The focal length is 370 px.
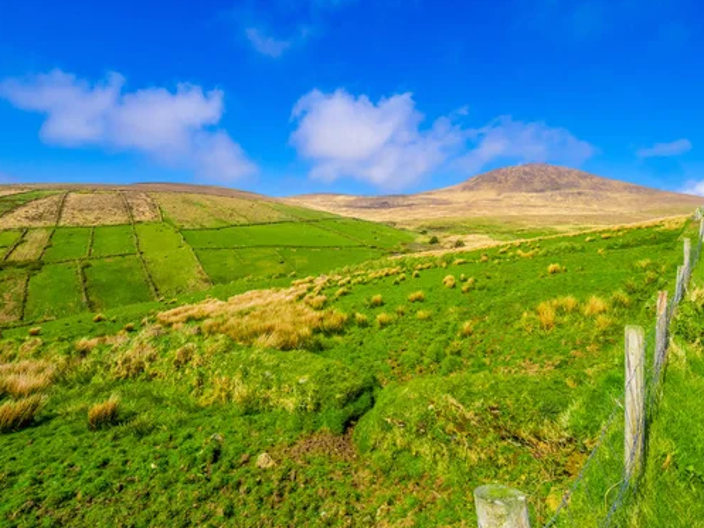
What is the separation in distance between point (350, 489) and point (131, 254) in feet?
236

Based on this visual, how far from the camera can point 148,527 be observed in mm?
6563

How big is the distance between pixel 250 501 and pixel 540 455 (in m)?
5.56

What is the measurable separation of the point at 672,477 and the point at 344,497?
17.0 feet

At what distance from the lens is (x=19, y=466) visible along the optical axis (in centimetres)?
783

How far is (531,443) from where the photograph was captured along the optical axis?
7.70m

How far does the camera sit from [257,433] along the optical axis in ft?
30.7

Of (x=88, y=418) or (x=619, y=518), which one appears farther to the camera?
(x=88, y=418)

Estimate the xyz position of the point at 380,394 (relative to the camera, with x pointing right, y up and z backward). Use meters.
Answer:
(0.77, -3.70, -10.89)

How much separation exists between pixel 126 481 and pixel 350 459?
15.2ft

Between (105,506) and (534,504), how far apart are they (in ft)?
24.7

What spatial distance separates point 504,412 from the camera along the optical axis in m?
8.34

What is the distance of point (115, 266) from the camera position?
197 ft

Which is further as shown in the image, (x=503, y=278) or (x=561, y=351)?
(x=503, y=278)

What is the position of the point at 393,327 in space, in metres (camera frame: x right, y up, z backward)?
(1.71, -2.72, -16.29)

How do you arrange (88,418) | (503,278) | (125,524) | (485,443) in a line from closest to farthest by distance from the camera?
1. (125,524)
2. (485,443)
3. (88,418)
4. (503,278)

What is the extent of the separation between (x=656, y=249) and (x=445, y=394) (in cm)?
2021

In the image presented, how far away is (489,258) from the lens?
93.3ft

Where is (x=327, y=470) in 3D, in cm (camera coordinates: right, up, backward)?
(-55, -444, -824)

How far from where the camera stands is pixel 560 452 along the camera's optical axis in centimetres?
726

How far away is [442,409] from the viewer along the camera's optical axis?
8723mm

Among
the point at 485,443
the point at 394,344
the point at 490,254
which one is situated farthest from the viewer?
the point at 490,254
